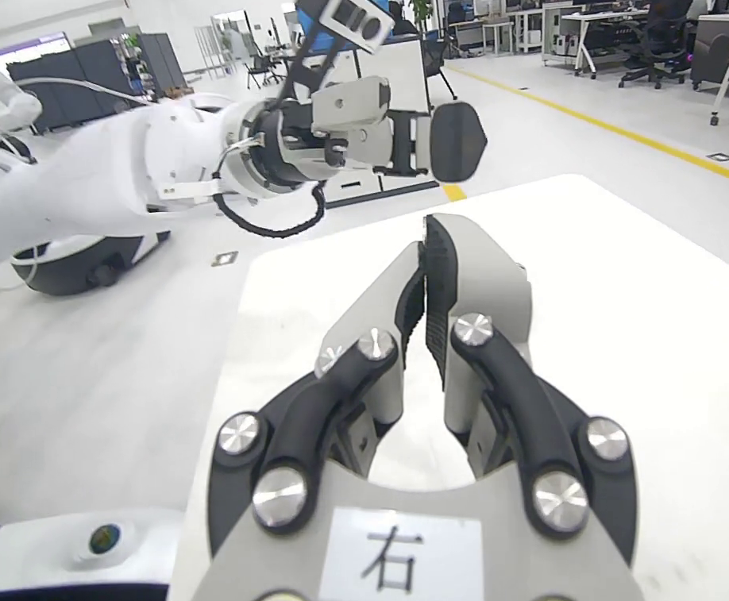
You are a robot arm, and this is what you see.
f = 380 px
Q: Which of pixel (452, 117) and pixel (40, 297) is the camera farther from?
A: pixel (40, 297)
Q: Pixel (271, 288) and pixel (648, 144): how much farther off is the second one? No need to be exact. Say it as you would aloud.
A: one hundred sixty-four centimetres
Q: Pick the farther one: pixel (726, 402) or pixel (630, 5).
A: pixel (630, 5)
